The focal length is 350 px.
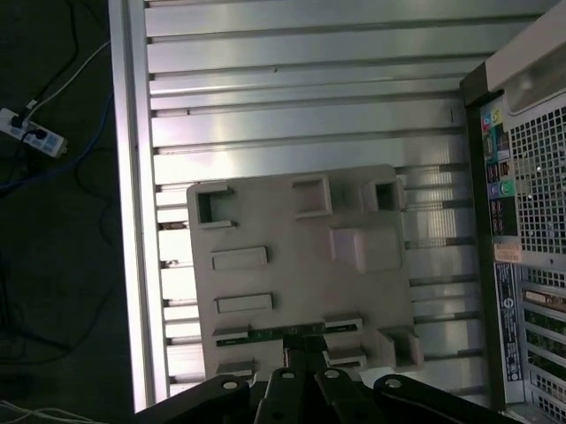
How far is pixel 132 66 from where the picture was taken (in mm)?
367

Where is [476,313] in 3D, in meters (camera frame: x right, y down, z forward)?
(0.206, 0.103, 0.368)

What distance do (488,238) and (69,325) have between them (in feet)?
4.210

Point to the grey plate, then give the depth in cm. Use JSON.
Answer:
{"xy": [301, 283], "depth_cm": 35.6}

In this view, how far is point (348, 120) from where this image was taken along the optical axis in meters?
0.371

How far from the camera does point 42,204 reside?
46.33 inches

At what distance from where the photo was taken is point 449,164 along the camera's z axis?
37.2cm

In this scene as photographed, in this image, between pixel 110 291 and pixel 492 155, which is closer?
pixel 492 155

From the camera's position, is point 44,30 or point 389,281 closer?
point 389,281

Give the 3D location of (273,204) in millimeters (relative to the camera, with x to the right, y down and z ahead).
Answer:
(-9, -12, 359)

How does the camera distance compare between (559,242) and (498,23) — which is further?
(498,23)

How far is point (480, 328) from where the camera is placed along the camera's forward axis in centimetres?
36.7

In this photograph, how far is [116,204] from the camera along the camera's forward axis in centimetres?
118.4

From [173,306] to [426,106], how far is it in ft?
1.123

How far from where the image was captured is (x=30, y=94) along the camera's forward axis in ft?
3.919

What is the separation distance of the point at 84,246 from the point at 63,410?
55.7cm

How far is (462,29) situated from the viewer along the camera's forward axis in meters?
0.376

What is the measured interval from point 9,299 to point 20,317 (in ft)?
0.233

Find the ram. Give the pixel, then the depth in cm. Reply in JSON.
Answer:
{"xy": [270, 332], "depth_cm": 35.0}
